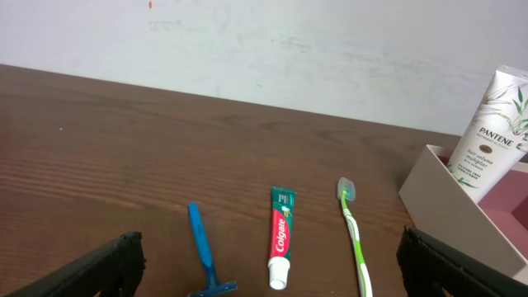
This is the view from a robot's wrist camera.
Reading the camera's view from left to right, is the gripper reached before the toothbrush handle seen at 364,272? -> yes
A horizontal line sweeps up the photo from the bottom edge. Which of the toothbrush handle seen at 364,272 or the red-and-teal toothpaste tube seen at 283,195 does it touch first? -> the toothbrush handle
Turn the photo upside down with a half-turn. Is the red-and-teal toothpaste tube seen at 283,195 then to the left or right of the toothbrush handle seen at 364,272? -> right
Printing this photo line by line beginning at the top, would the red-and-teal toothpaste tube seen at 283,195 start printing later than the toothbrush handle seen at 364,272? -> no
